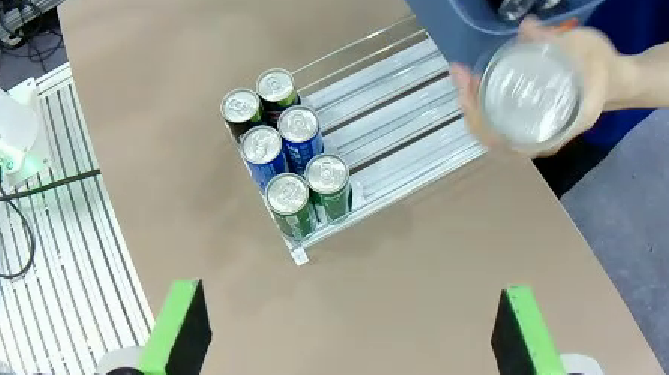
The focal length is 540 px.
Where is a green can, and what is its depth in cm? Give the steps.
Pixel: (329, 174)
Opposite edges: (312, 192), (349, 181)
Apparent size = √((349 − 312)² + (192 − 181)²) = 39 px
True size ≈ 4.6 cm
Depth = focal length × true size ÷ apparent size = 540 × 4.6 ÷ 39 = 63.7 cm
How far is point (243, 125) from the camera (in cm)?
70.3
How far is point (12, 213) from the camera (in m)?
0.92
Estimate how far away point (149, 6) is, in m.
0.95
